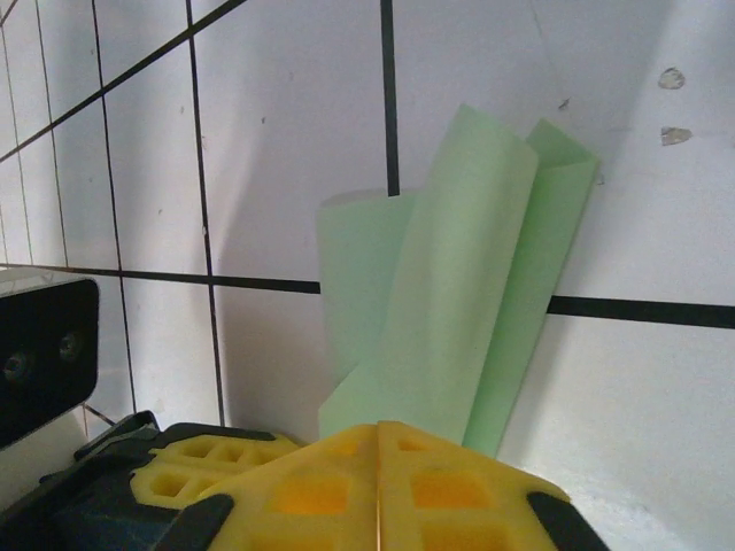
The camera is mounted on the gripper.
Operator: Depth of the paper at (459, 287) from the viewer? Use centimetres. Digits only.
Robot: 10.5
Operator: Compute the depth of the spot at (103, 367) in camera coordinates. Use centimetres. Digits only.
Robot: 29.5
Operator: How far away does the spot at (633, 281) sit from the point where this was shot? Use centimetres. Digits only.
Robot: 8.6
Operator: How far from the spot at (454, 496) is the paper at (459, 287)? Use centimetres. Digits only.
Robot: 4.7
Operator: How far back from the lens is the spot at (454, 496)? Use centimetres. Digits only.
Robot: 7.2
Operator: Quick one: depth of the spot at (316, 284)? Use centimetres. Digits only.
Robot: 14.6
Operator: Which sits closer to the camera, the spot at (77, 44) or the spot at (536, 424), in this frame?
Robot: spot at (536, 424)
Operator: Estimate how far from the lens the spot at (28, 524) is. Use centimetres. Digits only.
Robot: 11.8
